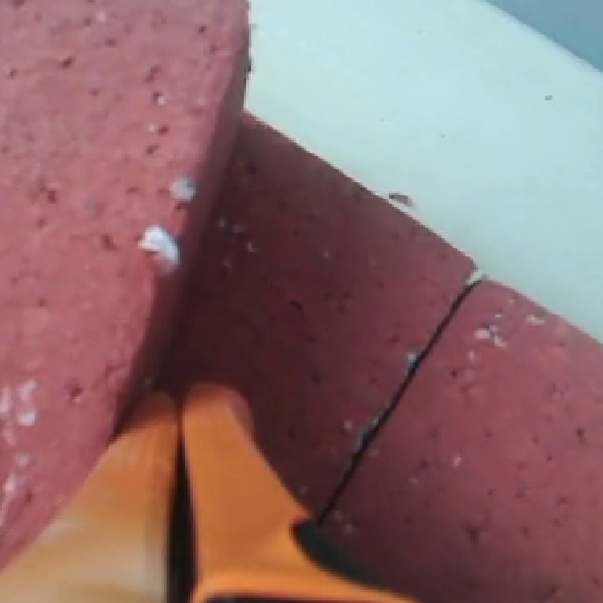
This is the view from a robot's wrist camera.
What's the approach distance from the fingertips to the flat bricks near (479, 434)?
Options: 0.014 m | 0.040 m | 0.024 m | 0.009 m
0.024 m
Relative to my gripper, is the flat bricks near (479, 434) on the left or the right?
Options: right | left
right
